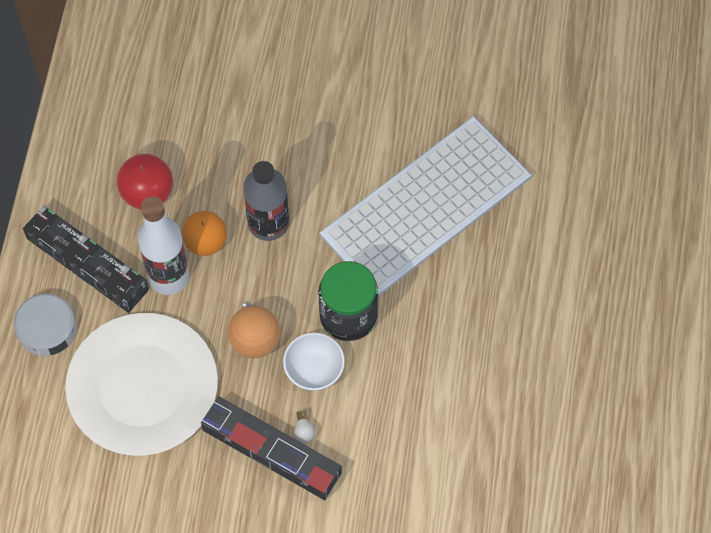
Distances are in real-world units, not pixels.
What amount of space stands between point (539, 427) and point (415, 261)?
0.988 feet

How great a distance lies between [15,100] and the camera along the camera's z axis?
3267 millimetres

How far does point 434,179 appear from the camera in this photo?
8.526ft

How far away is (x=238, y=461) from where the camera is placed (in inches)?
96.04

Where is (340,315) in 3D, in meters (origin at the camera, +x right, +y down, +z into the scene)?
(-0.021, 0.068, 2.431)

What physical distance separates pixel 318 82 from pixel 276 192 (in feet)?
0.94

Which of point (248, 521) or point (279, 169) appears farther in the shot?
point (279, 169)

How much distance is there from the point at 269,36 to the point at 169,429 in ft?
2.14

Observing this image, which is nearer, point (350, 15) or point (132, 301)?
point (132, 301)

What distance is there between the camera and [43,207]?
2.55 m

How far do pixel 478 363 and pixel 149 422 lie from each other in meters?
0.47

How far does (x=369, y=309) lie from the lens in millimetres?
2436

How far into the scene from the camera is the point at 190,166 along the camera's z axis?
103.38 inches

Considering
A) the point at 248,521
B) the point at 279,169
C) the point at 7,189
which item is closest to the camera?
the point at 248,521

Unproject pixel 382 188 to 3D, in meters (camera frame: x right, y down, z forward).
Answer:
(0.040, -0.115, 2.596)

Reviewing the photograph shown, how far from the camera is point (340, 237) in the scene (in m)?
2.56

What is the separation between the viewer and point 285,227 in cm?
256.8
